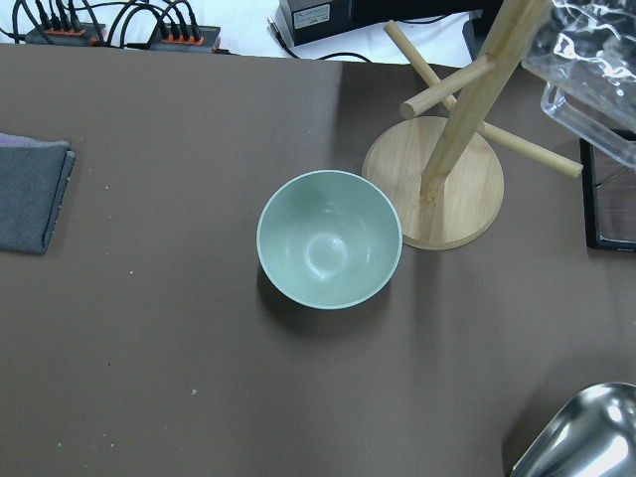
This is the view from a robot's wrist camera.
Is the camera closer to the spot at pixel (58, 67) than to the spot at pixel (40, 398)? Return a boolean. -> False
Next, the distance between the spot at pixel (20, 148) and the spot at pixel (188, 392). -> 329mm
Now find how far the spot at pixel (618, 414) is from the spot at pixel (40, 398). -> 543mm
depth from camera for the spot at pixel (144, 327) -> 463mm
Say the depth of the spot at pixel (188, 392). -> 446mm
